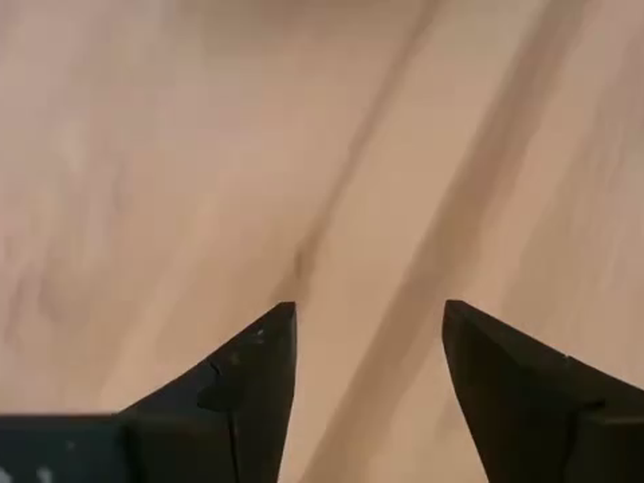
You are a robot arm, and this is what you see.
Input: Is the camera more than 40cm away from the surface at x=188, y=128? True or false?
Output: false
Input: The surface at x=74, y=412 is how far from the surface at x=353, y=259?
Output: 13.4cm
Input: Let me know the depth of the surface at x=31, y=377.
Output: 17.9cm
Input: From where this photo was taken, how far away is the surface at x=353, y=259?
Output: 19.2cm
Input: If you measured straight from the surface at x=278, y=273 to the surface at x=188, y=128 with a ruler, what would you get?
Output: 7.1cm
